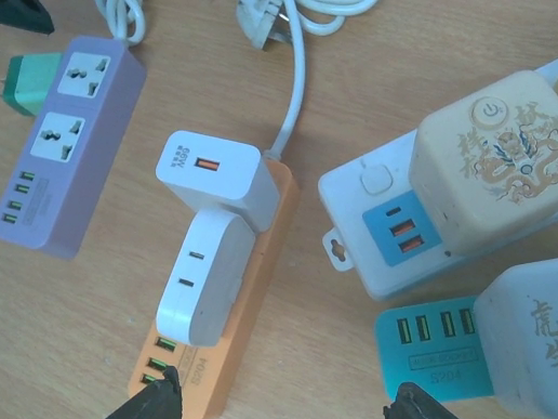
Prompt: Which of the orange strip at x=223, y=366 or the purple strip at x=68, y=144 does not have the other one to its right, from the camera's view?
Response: the orange strip

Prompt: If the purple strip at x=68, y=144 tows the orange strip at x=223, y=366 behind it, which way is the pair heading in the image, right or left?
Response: left

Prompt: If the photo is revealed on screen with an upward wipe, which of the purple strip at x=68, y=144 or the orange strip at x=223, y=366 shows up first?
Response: the orange strip

